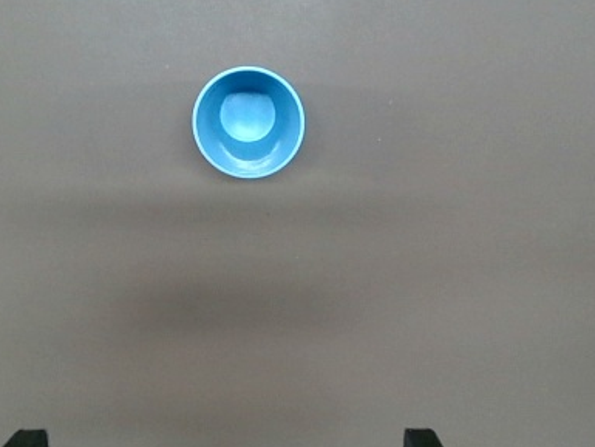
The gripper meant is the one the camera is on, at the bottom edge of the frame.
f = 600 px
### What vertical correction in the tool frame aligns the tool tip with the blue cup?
up: 11.5 cm

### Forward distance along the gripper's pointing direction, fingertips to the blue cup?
35.9 cm

